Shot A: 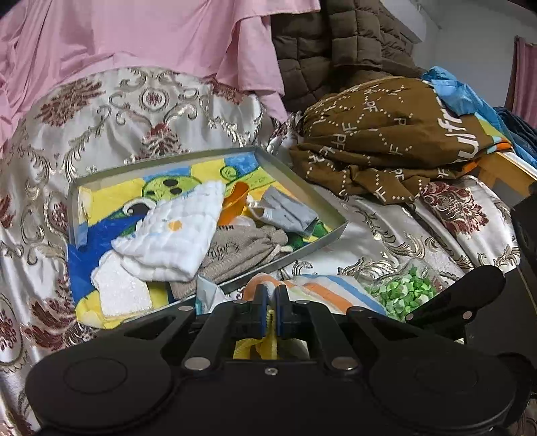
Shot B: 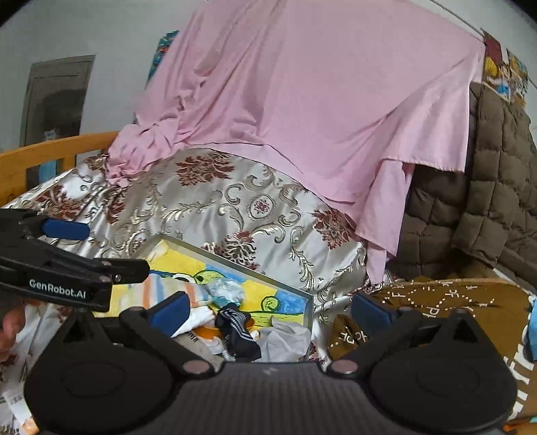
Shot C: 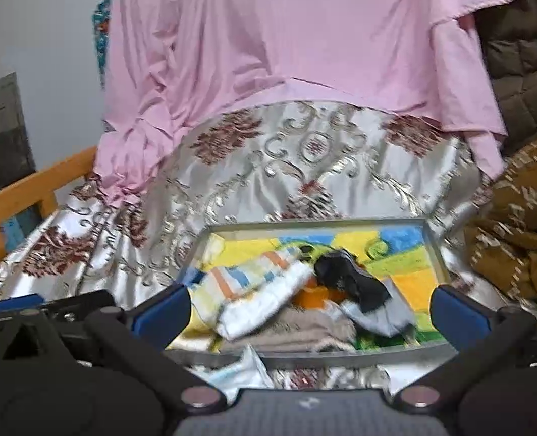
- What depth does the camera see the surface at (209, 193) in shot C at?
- about 25.3 inches
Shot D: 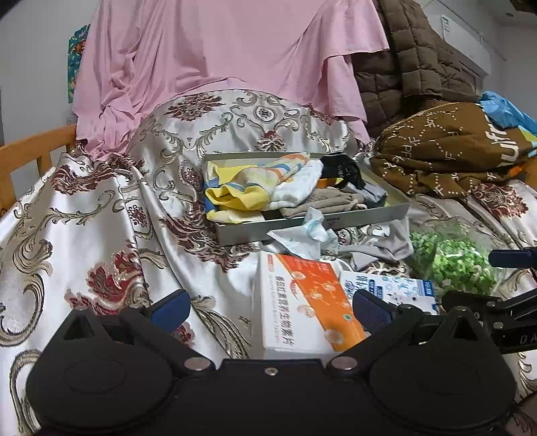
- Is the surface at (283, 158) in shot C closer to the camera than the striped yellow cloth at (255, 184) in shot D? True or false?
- false
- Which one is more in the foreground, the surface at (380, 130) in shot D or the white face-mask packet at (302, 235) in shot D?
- the white face-mask packet at (302, 235) in shot D
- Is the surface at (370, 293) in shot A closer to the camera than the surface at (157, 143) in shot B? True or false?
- true
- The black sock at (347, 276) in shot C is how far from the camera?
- about 14.9 inches
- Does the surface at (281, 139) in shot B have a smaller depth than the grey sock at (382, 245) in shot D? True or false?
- false
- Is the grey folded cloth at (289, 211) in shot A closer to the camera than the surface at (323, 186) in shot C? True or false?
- true
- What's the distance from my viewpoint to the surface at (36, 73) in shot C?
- about 47.9 inches
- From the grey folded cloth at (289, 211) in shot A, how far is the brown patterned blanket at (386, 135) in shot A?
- about 9.6 inches
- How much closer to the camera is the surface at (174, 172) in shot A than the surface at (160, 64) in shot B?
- 18.9 inches
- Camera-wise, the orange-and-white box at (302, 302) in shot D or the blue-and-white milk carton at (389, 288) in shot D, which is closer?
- the orange-and-white box
